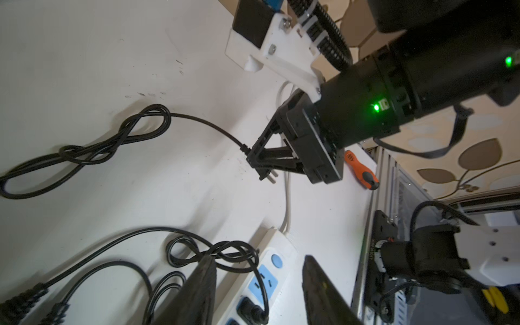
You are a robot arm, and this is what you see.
[request] Which direction, left or right, should a viewer glance to move from the orange screwdriver near (363, 173) over to the black plug near (252, 313) in this picture?
A. left
B. right
[reply] A. left
[request] If I drag the orange screwdriver near (363, 173) straight toward the black plug near (252, 313), which way does it move in the image, left or right?
A. right
B. left
[reply] B. left
